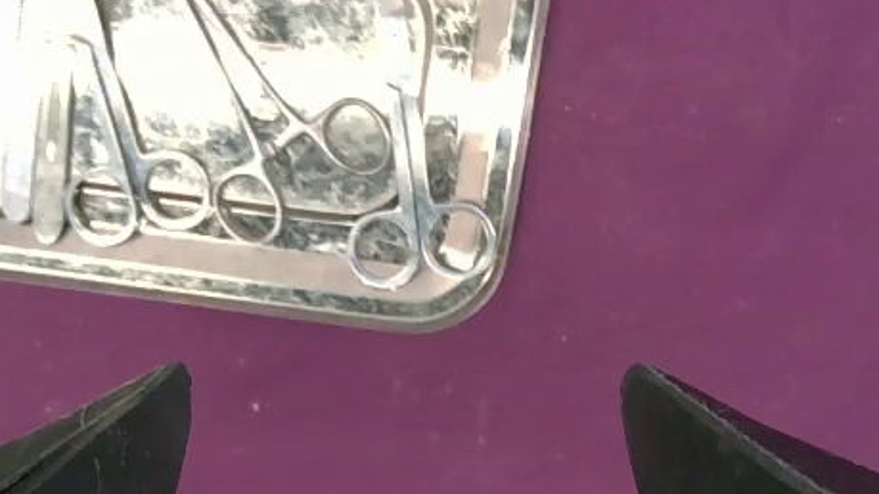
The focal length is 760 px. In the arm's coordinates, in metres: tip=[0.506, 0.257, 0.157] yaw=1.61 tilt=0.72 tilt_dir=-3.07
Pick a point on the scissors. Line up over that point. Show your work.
Scissors: at (416, 215)
Spot straight below the gripper: (420, 285)
Gap right in the picture: about -0.002 m
Gap up in the picture: about 0.026 m
Picture right, in the arm's axes = (cos(yaw), sin(yaw)) = (cos(1.61), sin(1.61)) = (-0.039, 0.999)
Picture up, in the arm's axes = (-sin(yaw), cos(yaw)) = (-0.999, -0.039)
Move = gap right * picture right + gap up * picture up = -0.002 * (-0.039, 0.999) + 0.026 * (-0.999, -0.039) = (-0.026, -0.003) m
Goal = tip + move = (0.506, 0.257) + (-0.026, -0.003) = (0.480, 0.254) m
Distance to move = sqrt((-0.026)^2 + (-0.003)^2) = 0.026 m
Lined up to begin with (within 0.02 m)? 0.026 >= 0.02, so no
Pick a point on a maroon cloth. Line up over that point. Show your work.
Maroon cloth: at (765, 209)
Spot straight below the gripper: (420, 285)
Gap right in the picture: about 0.126 m
Gap up in the picture: about 0.029 m
Picture right, in the arm's axes = (cos(yaw), sin(yaw)) = (cos(1.61), sin(1.61)) = (-0.039, 0.999)
Picture up, in the arm's axes = (-sin(yaw), cos(yaw)) = (-0.999, -0.039)
Move = gap right * picture right + gap up * picture up = 0.126 * (-0.039, 0.999) + 0.029 * (-0.999, -0.039) = (-0.034, 0.125) m
Goal = tip + move = (0.506, 0.257) + (-0.034, 0.125) = (0.472, 0.382) m
Distance to move = sqrt((-0.034)^2 + 0.125^2) = 0.130 m
Lined up to begin with (within 0.02 m)? 0.130 >= 0.02, so no
